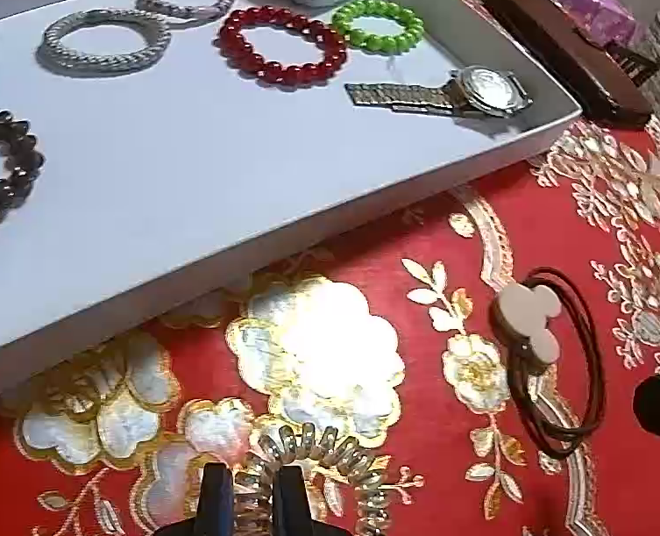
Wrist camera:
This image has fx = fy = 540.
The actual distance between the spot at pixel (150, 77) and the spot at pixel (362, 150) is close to ten centimetres.
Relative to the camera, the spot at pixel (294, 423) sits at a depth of sixteen centimetres.
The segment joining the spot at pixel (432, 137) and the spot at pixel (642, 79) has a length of one hundred sixty-four centimetres.
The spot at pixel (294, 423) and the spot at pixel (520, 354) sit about ten centimetres from each other.
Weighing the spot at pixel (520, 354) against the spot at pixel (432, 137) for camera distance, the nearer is the spot at pixel (520, 354).
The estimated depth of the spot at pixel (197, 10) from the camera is twenty-five centimetres.
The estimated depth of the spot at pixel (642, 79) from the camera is one hundred forty-six centimetres.
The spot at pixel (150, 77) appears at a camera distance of twenty-two centimetres.
